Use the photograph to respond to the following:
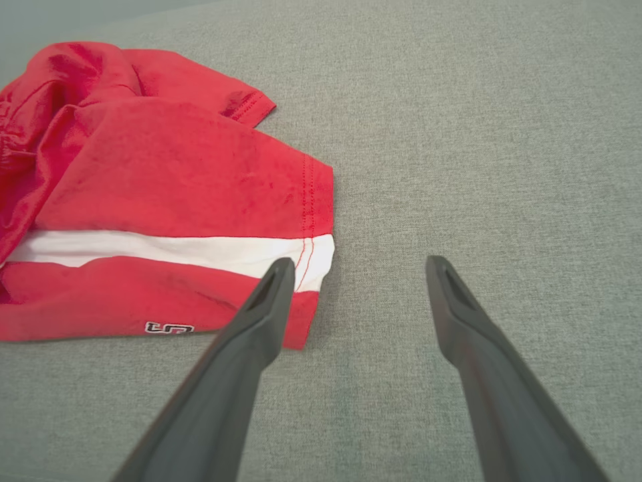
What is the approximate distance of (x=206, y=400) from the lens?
0.063 metres

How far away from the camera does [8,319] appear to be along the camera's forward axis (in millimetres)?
204

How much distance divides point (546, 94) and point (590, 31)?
0.096 metres

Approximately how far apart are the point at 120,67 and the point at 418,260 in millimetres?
252

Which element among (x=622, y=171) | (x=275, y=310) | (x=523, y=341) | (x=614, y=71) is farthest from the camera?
(x=614, y=71)

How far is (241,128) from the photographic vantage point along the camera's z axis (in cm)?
21.1

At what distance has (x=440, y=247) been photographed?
19.1 centimetres

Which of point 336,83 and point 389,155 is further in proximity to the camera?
point 336,83

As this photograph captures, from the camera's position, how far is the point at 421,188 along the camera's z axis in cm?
20.8

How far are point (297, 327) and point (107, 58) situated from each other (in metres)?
0.247

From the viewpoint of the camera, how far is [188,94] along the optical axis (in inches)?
10.06

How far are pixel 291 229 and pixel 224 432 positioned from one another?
14.1 cm

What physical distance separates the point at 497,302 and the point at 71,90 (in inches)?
12.73

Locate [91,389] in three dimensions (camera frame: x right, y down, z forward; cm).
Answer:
(-13.8, 9.0, 20.6)

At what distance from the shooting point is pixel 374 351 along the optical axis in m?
0.179

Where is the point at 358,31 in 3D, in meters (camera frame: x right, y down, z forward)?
(0.034, -0.189, 0.294)

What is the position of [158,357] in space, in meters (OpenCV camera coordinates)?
(-0.096, 0.069, 0.202)

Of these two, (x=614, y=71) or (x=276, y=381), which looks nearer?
(x=276, y=381)

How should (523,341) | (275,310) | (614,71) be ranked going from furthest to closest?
(614,71), (523,341), (275,310)

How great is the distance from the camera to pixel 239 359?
7.2cm

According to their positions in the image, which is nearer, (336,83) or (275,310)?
(275,310)

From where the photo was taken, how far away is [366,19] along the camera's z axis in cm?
30.4

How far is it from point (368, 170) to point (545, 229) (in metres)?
0.114
